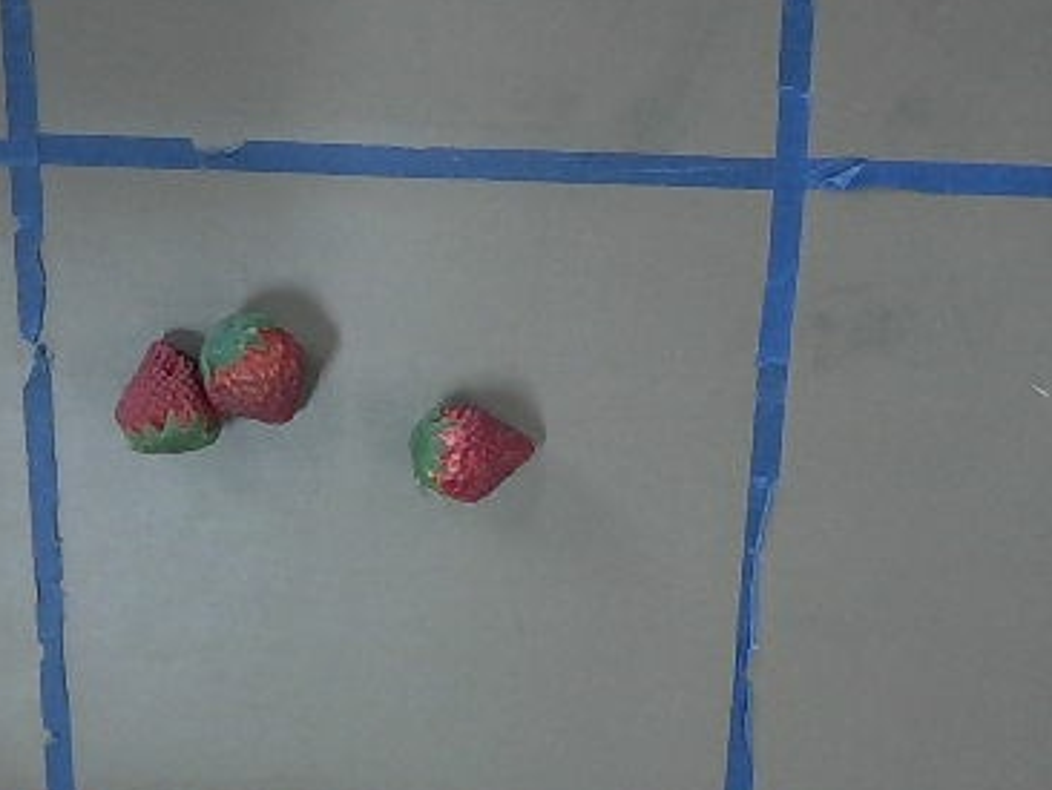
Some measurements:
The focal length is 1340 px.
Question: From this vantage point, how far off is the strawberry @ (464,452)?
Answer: The depth is 41.6 centimetres.

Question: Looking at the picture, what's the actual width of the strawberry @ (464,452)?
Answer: My estimate is 3.2 centimetres.

